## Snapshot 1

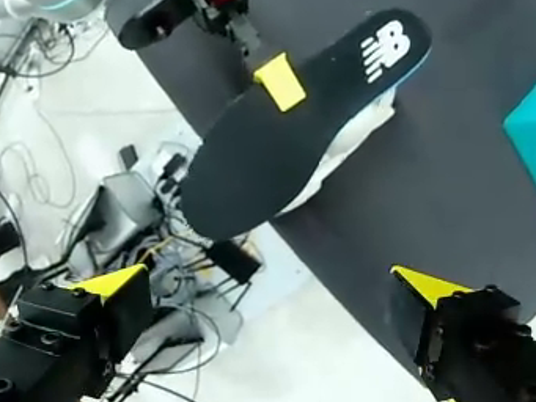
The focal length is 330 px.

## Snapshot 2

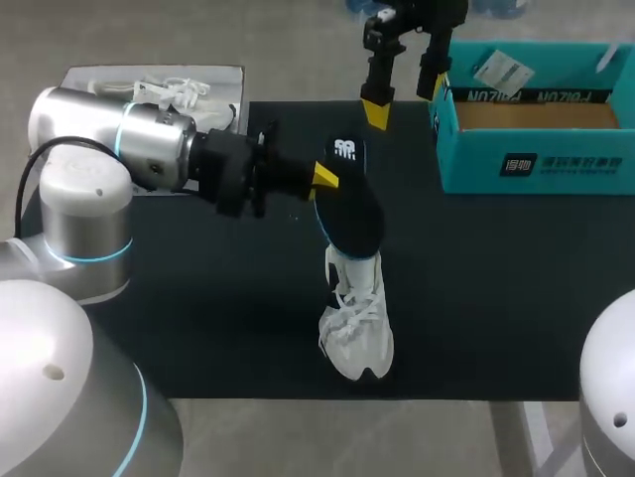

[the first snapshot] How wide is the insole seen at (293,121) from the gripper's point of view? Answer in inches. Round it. 3 in
